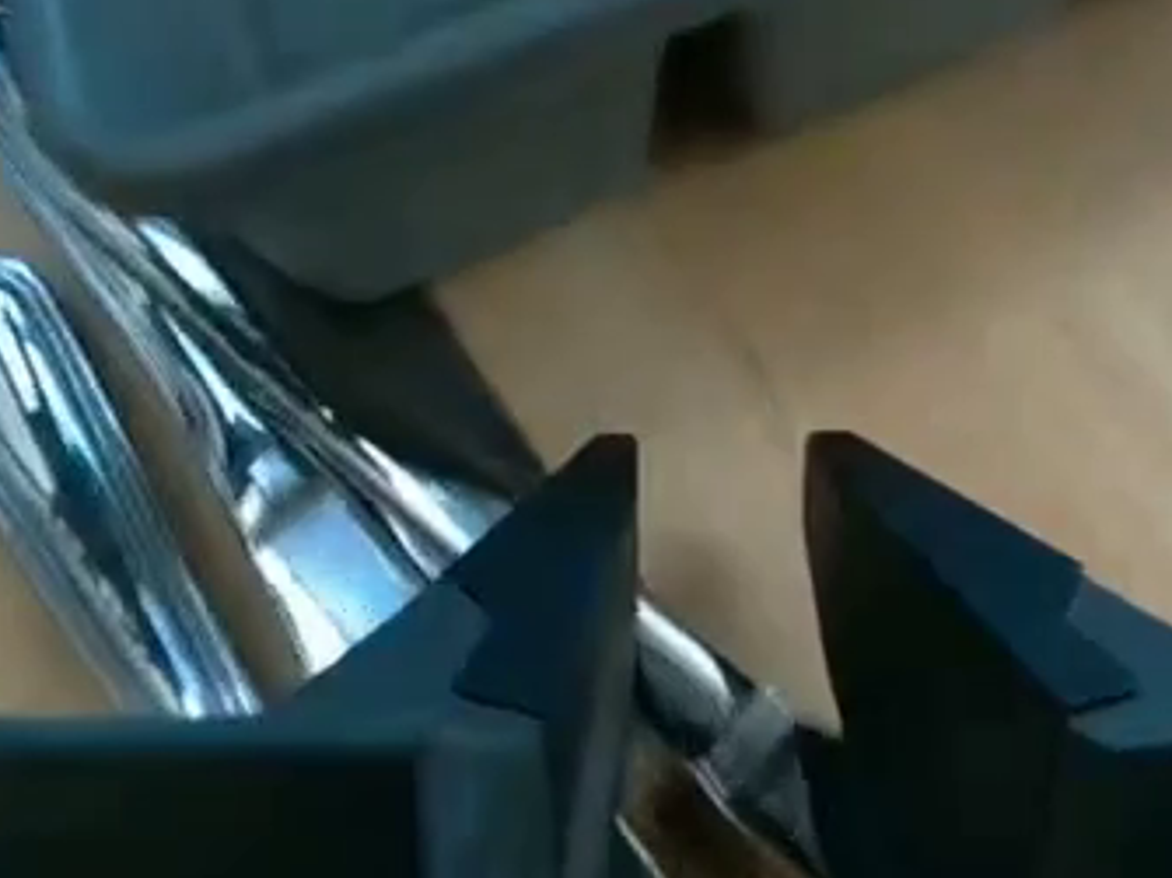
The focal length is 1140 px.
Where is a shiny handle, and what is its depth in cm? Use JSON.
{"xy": [1, 376], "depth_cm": 13.9}
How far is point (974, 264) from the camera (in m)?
0.14
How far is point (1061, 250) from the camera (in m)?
0.14
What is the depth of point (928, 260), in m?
0.14
